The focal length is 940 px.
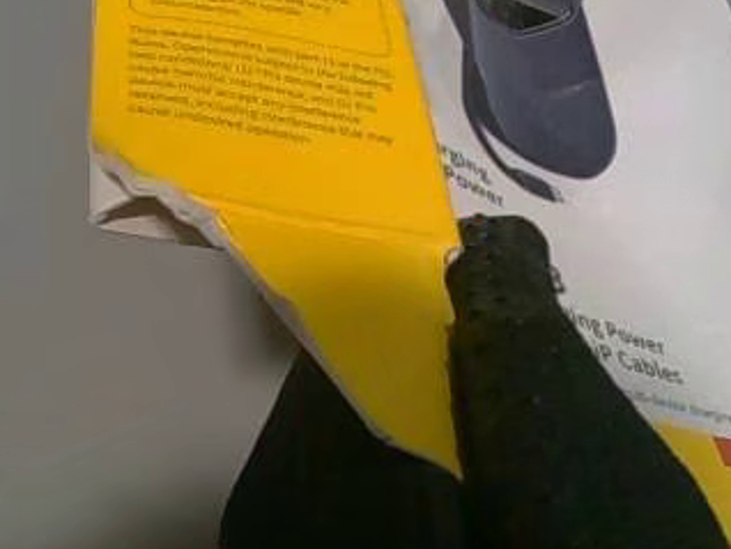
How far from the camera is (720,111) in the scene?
0.173 m

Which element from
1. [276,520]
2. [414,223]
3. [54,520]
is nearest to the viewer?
[276,520]

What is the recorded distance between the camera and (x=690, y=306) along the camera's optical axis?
0.494ft

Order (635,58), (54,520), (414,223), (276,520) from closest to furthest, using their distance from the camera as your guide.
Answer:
(276,520) < (414,223) < (54,520) < (635,58)

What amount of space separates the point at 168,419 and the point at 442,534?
0.276 feet

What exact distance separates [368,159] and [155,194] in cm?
2.3

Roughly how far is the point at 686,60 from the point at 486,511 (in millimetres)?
136

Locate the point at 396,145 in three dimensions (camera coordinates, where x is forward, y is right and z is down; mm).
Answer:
(96, 3, -13)

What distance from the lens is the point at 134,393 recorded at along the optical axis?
143 mm

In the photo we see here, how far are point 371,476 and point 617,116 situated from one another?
120 mm

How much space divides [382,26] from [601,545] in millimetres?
65

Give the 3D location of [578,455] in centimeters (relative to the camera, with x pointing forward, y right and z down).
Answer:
(6.7, 1.5, 1.3)

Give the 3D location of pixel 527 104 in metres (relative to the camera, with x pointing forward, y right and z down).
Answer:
(0.158, 0.027, -0.029)

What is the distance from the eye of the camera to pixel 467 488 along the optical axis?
6.8 cm

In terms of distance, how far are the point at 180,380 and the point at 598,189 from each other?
76 mm

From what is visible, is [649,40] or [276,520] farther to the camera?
[649,40]

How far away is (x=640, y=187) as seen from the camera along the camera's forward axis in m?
0.162

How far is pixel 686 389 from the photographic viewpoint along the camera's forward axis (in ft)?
0.455

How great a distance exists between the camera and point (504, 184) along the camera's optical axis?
0.141 metres

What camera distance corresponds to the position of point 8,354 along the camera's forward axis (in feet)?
0.472

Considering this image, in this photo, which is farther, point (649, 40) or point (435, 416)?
point (649, 40)

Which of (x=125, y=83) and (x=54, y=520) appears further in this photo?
(x=54, y=520)

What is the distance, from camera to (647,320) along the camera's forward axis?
14.5 centimetres
